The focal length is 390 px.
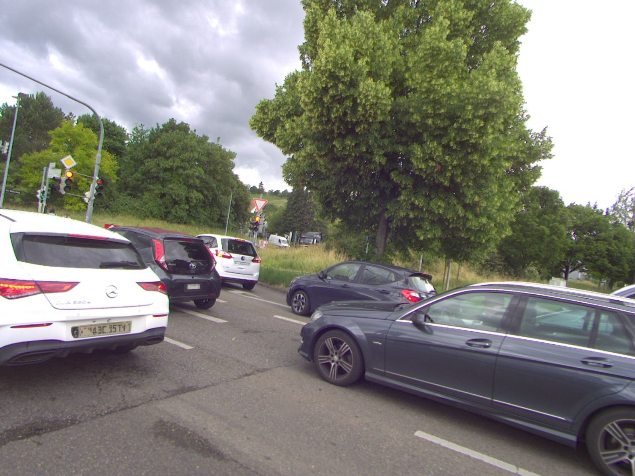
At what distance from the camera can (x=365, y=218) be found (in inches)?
591

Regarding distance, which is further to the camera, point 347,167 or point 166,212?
point 166,212

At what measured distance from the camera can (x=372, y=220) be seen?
14.8 metres

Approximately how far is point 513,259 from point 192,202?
150 feet

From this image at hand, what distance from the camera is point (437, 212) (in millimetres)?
10728

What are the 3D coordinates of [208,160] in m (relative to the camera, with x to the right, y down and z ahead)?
(-17.67, -12.01, 63.76)

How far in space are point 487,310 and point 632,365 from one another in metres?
1.26

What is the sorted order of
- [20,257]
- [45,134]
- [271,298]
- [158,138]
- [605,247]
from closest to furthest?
[20,257] < [271,298] < [605,247] < [45,134] < [158,138]

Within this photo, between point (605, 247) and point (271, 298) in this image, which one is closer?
point (271, 298)

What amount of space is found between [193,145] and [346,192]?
52.8 m

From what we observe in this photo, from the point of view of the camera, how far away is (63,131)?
170ft

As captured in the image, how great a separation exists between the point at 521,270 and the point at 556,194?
8.13 metres

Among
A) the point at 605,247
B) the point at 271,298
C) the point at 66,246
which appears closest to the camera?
the point at 66,246

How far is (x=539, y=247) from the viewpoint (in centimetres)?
3412

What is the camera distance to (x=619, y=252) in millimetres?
42202

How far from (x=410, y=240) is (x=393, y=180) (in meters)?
3.77

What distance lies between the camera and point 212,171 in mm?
64518

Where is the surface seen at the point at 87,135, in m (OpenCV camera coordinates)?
(-30.93, -13.25, 53.09)

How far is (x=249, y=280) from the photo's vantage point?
41.3 feet

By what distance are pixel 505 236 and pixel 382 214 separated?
169 inches

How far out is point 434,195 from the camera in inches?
434

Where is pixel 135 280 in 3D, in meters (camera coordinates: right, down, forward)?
(-1.73, 0.39, 3.73)

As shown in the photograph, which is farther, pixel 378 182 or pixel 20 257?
pixel 378 182
